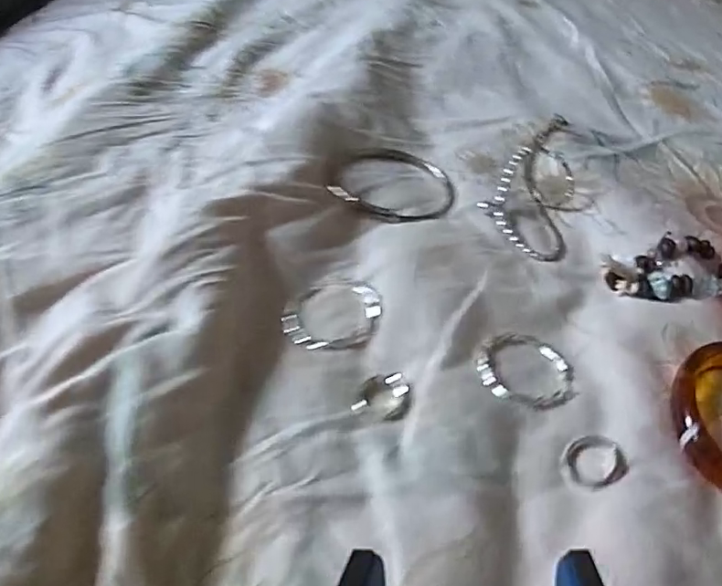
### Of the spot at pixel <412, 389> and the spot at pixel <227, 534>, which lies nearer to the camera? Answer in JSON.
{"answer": "spot at pixel <227, 534>"}

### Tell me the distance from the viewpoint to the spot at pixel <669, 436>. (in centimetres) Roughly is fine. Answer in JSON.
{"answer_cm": 19}

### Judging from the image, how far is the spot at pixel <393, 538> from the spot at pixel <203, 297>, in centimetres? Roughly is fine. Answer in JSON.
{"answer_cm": 13}

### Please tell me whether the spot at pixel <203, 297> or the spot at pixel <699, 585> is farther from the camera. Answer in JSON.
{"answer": "spot at pixel <203, 297>"}

